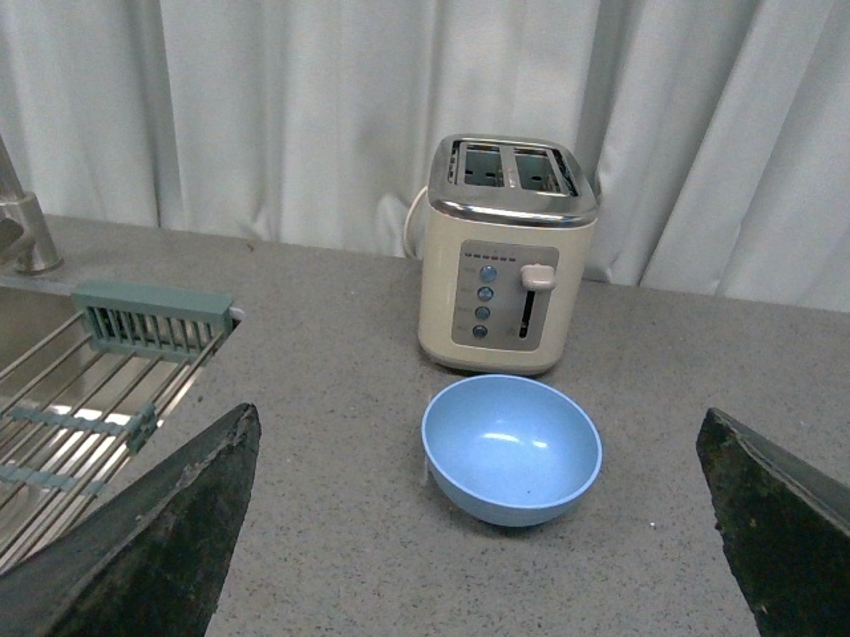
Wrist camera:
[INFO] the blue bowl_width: 135 mm.
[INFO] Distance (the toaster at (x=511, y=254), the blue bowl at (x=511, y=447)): 166 mm.
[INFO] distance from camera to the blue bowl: 457 mm.
